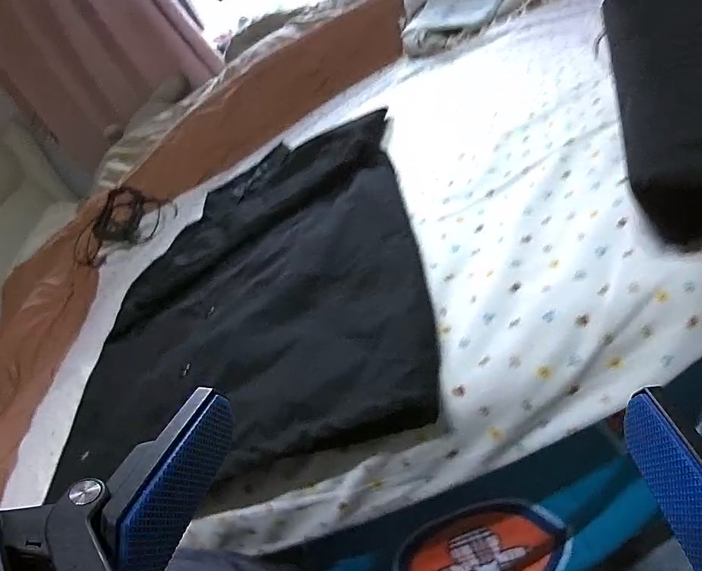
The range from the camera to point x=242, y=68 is 1042 millimetres.
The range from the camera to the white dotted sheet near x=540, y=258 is 282 millimetres.
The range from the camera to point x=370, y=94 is 803 millimetres.
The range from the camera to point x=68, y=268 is 1041 millimetres.
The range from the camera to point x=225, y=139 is 1021 millimetres.
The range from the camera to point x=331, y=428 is 253 millimetres.
